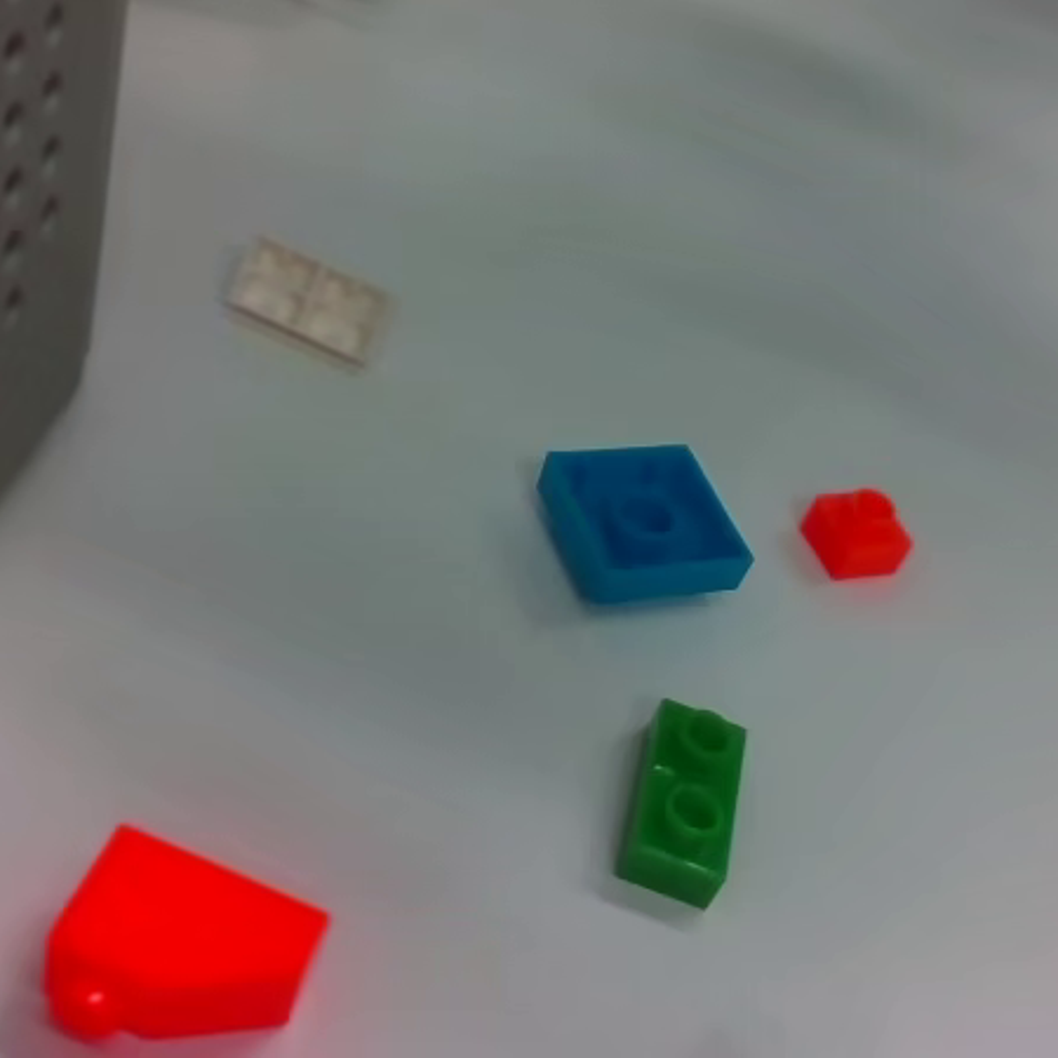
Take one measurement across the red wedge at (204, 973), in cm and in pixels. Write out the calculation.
Physical size ~ 3.3 cm
Endpoints: (59, 914), (292, 1009)
Size in the image = sqrt((292 - 59)**2 + (1009 - 914)**2) = 252 px
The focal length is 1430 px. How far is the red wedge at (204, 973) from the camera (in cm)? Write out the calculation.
Depth = focal length * physical size / size in the image = 1430 * 3.3 / 252 = 18.7 cm
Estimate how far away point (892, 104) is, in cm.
45.0
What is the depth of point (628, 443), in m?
0.303
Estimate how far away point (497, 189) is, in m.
0.360
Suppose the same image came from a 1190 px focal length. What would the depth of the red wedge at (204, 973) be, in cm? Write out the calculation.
Depth = focal length * physical size / size in the image = 1190 * 3.3 / 252 = 15.6 cm
